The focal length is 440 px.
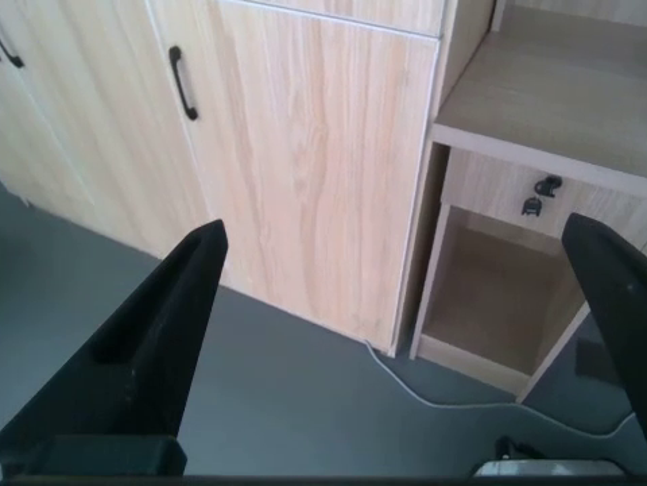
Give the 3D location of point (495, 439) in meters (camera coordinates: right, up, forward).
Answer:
(0.383, -0.438, 0.959)

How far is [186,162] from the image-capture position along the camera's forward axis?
879 millimetres

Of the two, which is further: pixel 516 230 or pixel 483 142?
pixel 516 230

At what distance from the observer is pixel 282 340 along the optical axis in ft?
3.72

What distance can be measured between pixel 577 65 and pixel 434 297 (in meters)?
0.53

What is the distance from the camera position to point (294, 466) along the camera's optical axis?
94.4cm

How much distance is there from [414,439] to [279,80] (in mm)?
790

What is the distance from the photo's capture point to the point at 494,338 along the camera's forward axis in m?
0.99

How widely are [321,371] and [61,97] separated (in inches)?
31.74

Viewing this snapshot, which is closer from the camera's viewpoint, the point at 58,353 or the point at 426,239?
the point at 426,239

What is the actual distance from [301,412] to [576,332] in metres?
0.72

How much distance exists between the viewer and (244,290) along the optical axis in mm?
1129

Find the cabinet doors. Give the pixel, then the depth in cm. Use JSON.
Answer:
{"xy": [312, 161], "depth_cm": 72.8}

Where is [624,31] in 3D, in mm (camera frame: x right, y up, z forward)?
(527, 370, 752)

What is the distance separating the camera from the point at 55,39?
80.5 cm

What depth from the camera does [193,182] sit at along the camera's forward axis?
91.7 centimetres

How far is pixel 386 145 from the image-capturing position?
64.5cm

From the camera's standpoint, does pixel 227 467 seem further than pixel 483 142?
Yes
